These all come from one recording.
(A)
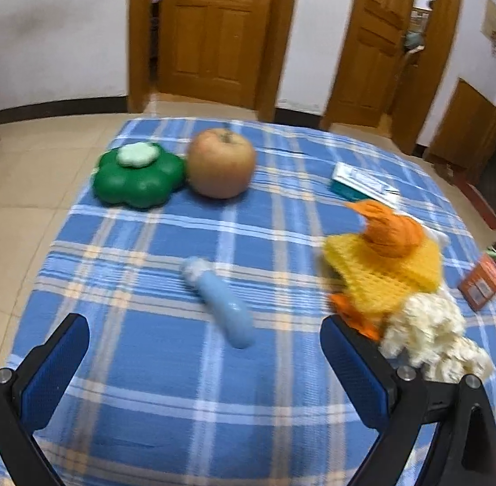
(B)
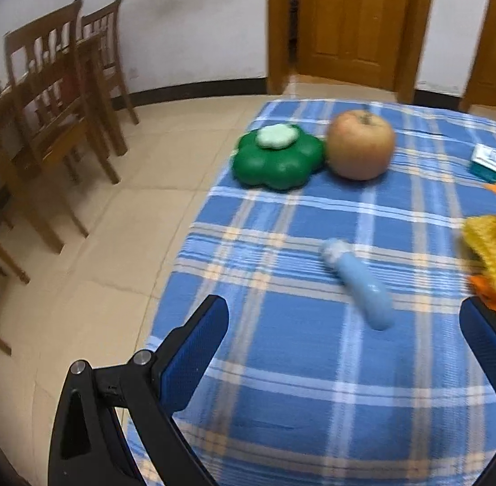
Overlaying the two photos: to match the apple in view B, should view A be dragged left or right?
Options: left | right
right
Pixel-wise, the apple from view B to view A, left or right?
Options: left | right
left
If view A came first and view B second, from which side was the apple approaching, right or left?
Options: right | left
left
